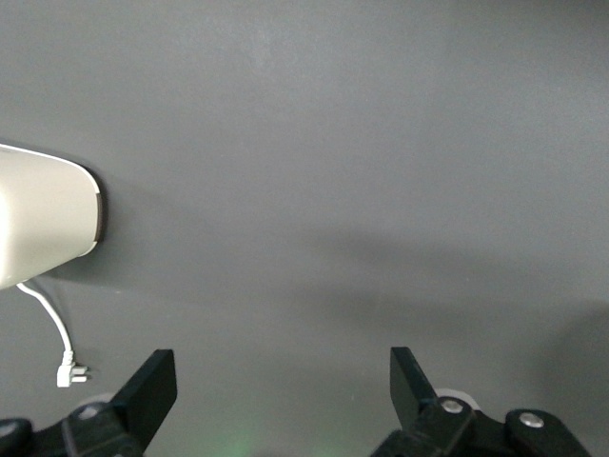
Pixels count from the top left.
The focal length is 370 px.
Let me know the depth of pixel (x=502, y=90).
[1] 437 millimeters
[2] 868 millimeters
[1]
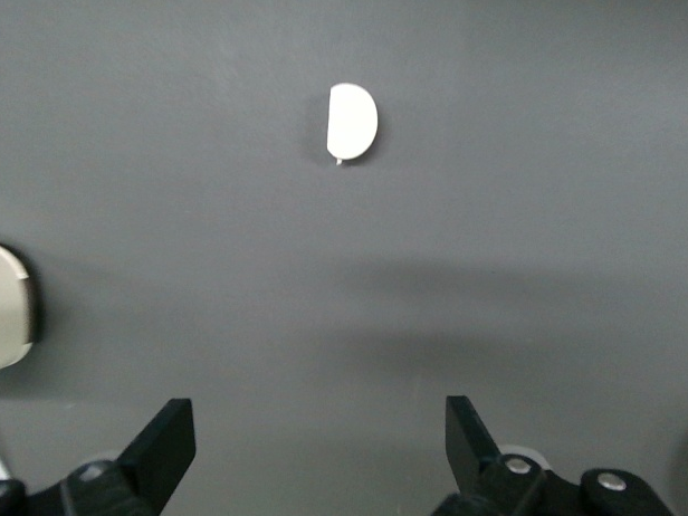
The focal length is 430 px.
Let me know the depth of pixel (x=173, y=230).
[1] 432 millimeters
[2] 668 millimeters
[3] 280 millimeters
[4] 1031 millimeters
[1]
